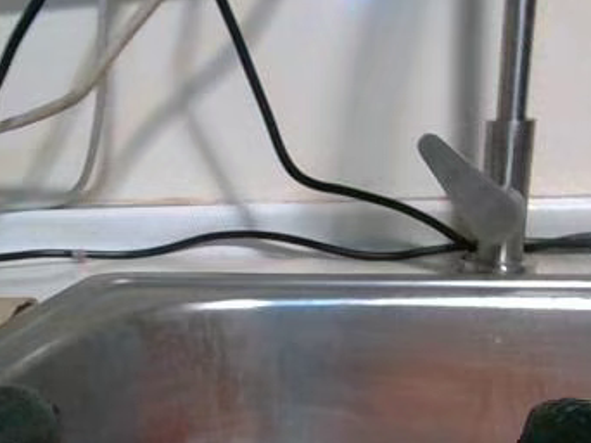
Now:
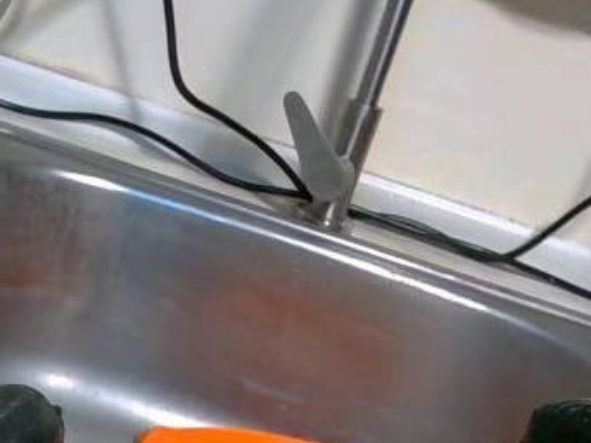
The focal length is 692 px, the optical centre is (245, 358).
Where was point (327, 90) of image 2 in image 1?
[454, 122]
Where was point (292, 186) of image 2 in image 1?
[446, 239]
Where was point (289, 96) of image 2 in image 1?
[424, 140]
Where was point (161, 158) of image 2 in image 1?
[291, 256]
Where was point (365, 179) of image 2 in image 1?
[531, 204]
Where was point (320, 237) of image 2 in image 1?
[504, 287]
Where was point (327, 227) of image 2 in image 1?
[506, 273]
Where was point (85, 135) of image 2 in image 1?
[206, 259]
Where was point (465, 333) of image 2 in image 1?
out of view
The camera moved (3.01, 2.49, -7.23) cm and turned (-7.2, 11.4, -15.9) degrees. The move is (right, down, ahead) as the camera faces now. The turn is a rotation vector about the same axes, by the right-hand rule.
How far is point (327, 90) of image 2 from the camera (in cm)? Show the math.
Match in image 1: (454, 122)
Lens distortion: small
Corrected for the turn = (454, 122) rotated by (7.2, -11.4, 15.9) degrees = (386, 84)
Parallax in x = 386 - 327 = 59 px
Pixels from centre = 386 - 245 = 141 px
Depth = (focal length · move right - pixels from centre · move ahead) / parallax = (692 · 3.01 - 141 · (-7.23)) / 59 = (2082.92 - (-1019.43)) / 59 = 3102.35 / 59 = 52.6 cm
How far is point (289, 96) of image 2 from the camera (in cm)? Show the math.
Match in image 1: (424, 140)
Lens distortion: small
Corrected for the turn = (424, 140) rotated by (7.2, -11.4, 15.9) degrees = (353, 92)
Parallax in x = 353 - 289 = 64 px
Pixels from centre = 353 - 245 = 108 px
Depth = (focal length · move right - pixels from centre · move ahead) / parallax = (692 · 3.01 - 108 · (-7.23)) / 64 = (2082.92 - (-780.84)) / 64 = 2863.76 / 64 = 44.7 cm
